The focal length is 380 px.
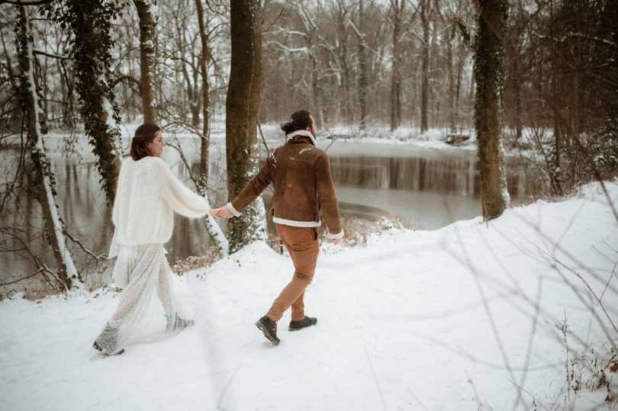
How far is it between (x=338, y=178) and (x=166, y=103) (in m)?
10.5

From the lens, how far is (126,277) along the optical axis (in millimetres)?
3268

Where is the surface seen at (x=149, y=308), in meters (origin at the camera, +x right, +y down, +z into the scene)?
(-1.63, 1.05, 3.85)

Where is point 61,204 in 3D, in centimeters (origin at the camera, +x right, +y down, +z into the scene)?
(-949, -3, 1442)

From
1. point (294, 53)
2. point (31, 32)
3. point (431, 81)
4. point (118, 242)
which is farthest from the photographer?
point (431, 81)

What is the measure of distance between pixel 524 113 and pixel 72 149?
39.3ft

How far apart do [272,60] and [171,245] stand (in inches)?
795

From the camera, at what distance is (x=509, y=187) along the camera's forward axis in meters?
14.4

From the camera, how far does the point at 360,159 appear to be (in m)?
22.8

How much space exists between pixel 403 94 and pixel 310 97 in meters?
26.3

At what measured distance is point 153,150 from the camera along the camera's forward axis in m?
3.26

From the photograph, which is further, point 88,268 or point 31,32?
point 88,268

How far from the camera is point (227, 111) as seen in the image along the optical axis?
5.59 m

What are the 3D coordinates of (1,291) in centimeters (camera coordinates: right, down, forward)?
(-681, 191, 834)

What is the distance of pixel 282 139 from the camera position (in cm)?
1342

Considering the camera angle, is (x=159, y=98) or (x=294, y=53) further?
(x=294, y=53)

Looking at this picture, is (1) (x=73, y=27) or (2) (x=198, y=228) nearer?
(1) (x=73, y=27)

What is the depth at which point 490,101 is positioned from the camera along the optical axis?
6.78 meters

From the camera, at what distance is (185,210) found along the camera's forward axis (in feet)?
10.9

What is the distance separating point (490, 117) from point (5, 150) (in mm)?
9053

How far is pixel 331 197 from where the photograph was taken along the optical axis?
3236 mm

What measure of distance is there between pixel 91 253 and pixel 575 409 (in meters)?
8.51

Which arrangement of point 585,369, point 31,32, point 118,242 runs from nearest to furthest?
point 585,369, point 118,242, point 31,32
